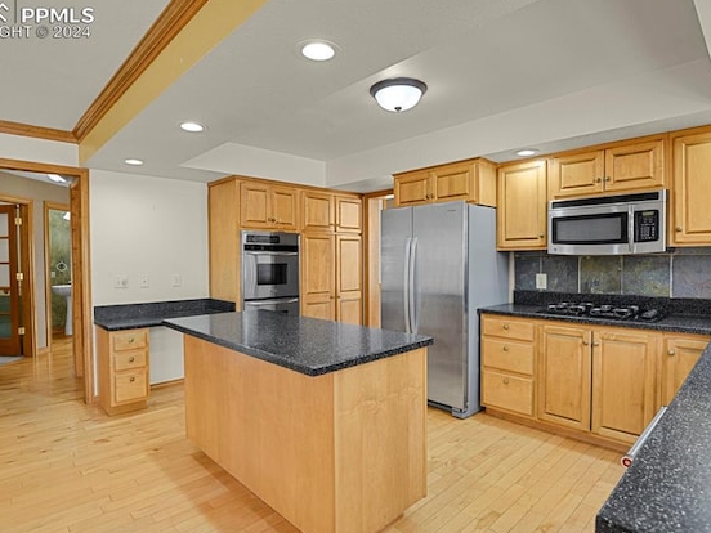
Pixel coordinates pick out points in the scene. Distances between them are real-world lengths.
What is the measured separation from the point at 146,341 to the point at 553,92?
3.81m

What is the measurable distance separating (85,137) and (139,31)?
1847 millimetres

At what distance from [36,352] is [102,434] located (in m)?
3.48

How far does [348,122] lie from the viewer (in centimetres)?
354

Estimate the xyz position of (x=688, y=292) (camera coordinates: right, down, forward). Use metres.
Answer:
(2.40, 0.19, 3.12)

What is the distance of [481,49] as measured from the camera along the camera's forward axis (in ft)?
7.64

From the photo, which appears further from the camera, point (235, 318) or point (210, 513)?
point (235, 318)

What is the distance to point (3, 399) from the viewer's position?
397 centimetres

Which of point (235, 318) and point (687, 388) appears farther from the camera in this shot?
point (235, 318)

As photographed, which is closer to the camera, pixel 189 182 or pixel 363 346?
pixel 363 346

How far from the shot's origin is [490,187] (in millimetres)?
3724

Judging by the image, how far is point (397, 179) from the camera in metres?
4.19

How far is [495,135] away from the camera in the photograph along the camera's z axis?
340 centimetres

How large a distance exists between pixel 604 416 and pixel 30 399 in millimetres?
4949

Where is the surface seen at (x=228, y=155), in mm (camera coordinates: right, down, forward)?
(-1229, -1077, 4083)

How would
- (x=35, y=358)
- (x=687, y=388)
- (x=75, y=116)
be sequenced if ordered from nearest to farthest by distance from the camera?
(x=687, y=388), (x=75, y=116), (x=35, y=358)

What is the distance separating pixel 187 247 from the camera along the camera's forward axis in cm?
446

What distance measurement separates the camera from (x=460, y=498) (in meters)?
2.38

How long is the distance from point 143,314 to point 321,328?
8.25 feet

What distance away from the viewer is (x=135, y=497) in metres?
2.38

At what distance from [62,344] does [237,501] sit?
19.1 ft

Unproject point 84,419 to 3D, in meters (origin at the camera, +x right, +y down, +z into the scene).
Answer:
(-2.29, 1.29, 3.53)

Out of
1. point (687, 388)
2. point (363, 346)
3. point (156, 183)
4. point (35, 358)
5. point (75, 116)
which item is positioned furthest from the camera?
point (35, 358)
